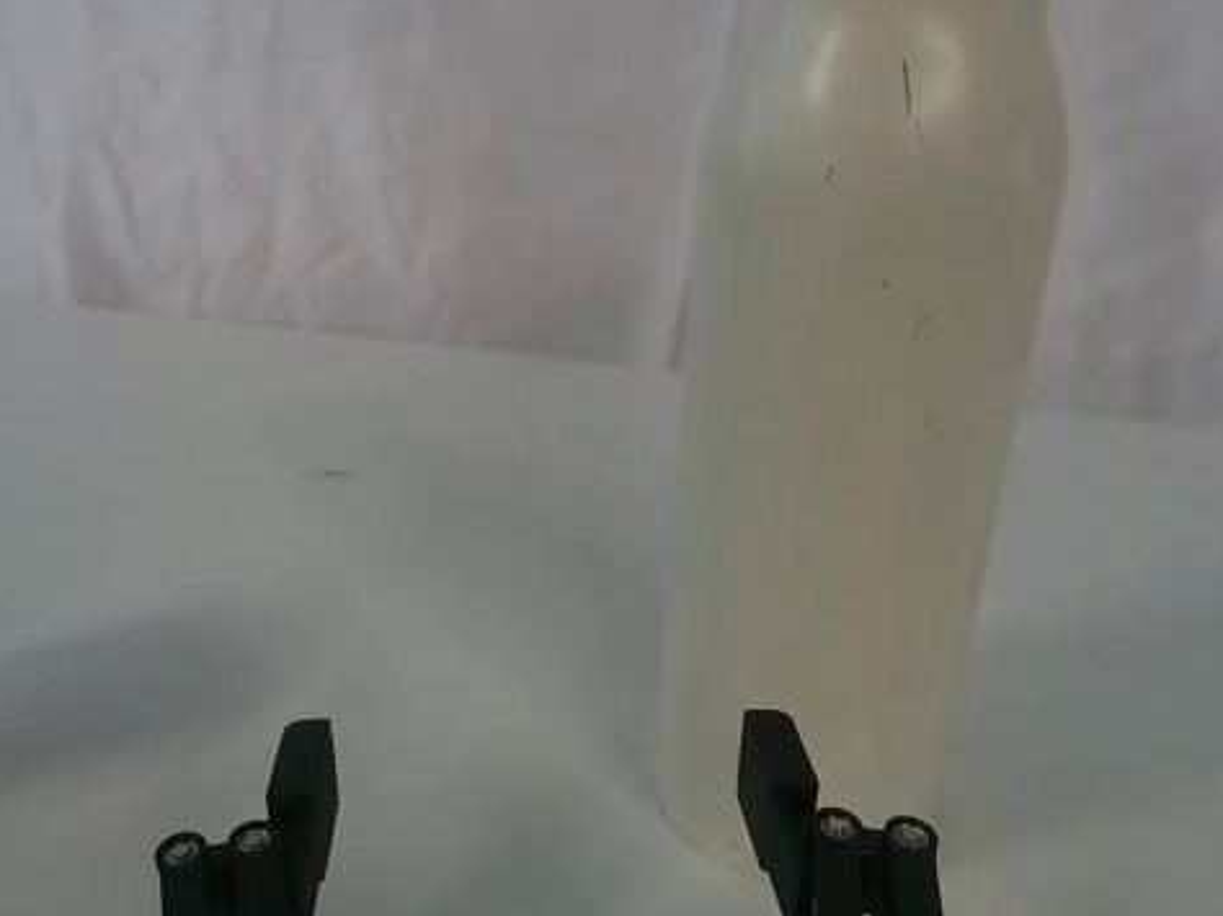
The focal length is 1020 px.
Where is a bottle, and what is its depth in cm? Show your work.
Location: (878, 220)
Edge pixels: (693, 291), (1028, 351)
Size in pixels = sqrt((1028 - 693)**2 + (351 - 291)**2) = 340 px
True size ~ 6.2 cm
Depth = focal length * true size / size in pixels = 1020 * 6.2 / 340 = 18.6 cm
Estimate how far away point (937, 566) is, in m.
0.195
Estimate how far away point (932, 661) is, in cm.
20.5
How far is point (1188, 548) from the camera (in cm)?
36.4
